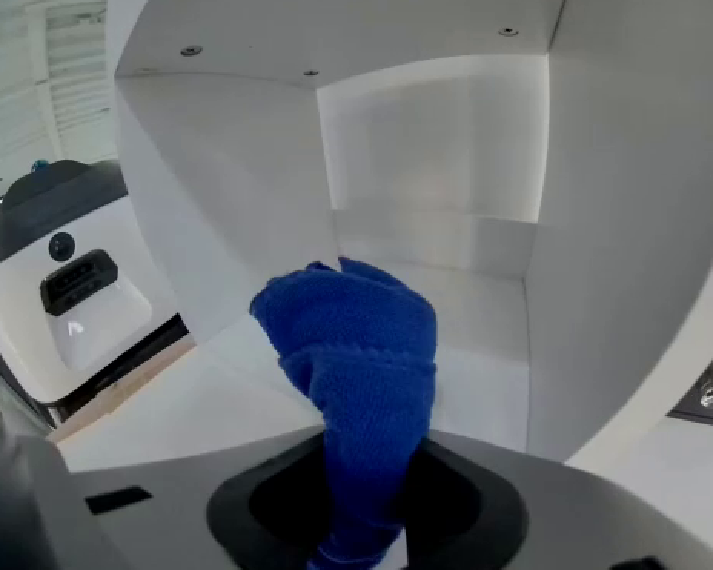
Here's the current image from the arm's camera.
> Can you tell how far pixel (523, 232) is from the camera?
Pixel (523, 232) sits about 20.6 centimetres away.
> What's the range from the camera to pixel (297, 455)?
The camera is 6.6 centimetres from pixel (297, 455).
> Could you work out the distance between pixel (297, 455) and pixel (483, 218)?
Just about 25.7 centimetres.
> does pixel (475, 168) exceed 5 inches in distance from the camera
Yes
